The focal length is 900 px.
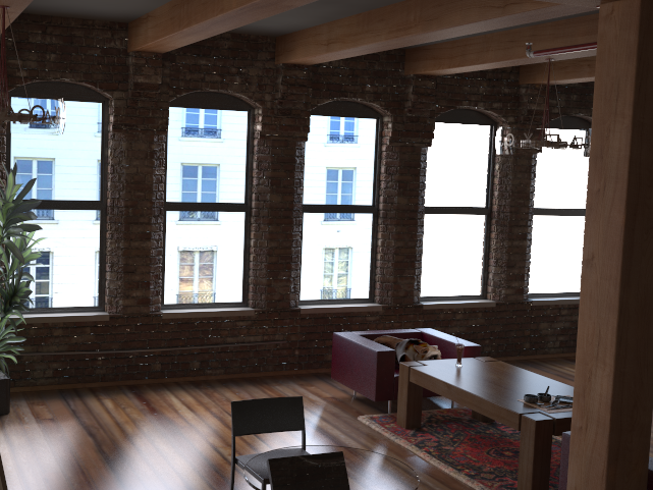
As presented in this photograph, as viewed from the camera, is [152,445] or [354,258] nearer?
[152,445]

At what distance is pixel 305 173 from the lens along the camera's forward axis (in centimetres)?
936

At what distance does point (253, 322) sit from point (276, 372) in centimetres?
59

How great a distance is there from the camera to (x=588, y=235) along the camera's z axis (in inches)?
195

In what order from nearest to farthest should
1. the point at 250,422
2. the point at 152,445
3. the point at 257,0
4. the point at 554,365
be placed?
the point at 250,422, the point at 257,0, the point at 152,445, the point at 554,365

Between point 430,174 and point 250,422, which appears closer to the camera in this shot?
point 250,422

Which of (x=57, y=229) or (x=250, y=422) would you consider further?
(x=57, y=229)

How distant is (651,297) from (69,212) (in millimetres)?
5405

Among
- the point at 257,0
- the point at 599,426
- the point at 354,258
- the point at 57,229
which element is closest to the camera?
the point at 599,426

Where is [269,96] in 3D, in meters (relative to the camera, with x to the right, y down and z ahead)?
(-0.56, -1.46, 8.84)

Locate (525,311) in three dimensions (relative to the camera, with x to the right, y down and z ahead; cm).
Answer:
(228, 76, 1053)

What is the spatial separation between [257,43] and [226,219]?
5.76 feet

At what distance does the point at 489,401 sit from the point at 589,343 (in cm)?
167

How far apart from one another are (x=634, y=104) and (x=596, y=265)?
0.86m

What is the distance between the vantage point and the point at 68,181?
8.30 meters

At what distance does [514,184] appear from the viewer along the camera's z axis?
1029 cm

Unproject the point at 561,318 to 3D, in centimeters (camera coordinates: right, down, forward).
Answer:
(276, 86, 1078)

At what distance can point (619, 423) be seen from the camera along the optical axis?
4829mm

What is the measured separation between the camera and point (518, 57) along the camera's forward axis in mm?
7805

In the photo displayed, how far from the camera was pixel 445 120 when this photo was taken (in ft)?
32.8

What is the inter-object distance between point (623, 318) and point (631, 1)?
1.62 meters

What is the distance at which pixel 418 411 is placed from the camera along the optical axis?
7541 millimetres

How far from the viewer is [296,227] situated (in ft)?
30.2
